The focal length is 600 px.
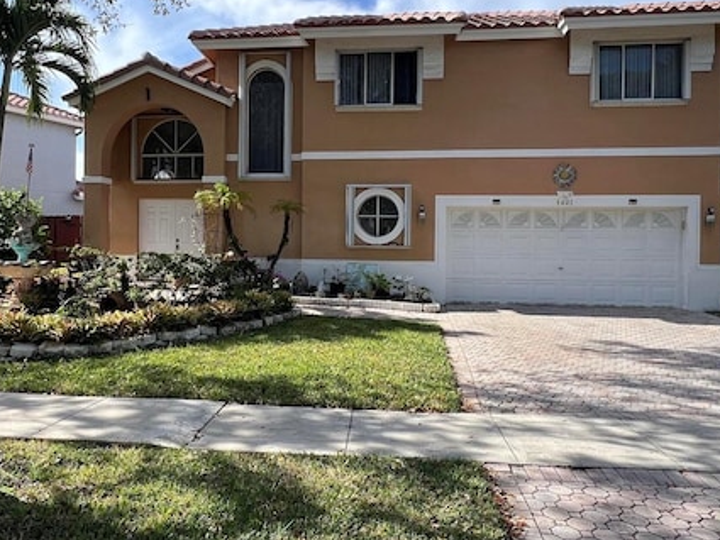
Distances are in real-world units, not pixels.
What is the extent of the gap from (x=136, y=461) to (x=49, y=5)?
1127 cm

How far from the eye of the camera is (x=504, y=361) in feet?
28.4

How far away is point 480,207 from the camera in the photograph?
1496cm

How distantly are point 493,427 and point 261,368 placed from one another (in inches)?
121

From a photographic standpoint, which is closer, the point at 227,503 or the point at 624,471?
the point at 227,503

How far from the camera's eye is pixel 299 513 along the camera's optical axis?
148 inches

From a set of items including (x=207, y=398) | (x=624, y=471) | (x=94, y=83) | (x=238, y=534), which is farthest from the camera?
(x=94, y=83)

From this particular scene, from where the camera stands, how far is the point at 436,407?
6178 millimetres

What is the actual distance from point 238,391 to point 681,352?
23.0 ft

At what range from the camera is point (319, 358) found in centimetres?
810

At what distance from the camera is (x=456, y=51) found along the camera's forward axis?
14.7 meters

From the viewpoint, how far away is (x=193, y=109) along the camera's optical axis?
15074 millimetres

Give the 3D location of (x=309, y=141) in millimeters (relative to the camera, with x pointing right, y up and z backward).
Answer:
(-1295, 3263, -15129)

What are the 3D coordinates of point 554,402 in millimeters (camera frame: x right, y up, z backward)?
(2089, -1415, -6657)

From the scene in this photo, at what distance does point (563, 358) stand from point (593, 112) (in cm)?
780

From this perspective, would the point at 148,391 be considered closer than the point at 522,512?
No

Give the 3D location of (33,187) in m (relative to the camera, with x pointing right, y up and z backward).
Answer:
(-12.50, 3.17, -22.52)

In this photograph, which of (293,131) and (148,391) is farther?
(293,131)

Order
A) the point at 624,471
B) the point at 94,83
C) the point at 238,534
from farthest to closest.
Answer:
the point at 94,83
the point at 624,471
the point at 238,534

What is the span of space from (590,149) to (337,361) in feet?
31.5

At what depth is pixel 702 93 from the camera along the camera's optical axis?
14.0m

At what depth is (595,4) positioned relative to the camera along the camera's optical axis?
14.2 metres

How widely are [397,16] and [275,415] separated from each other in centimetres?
1141
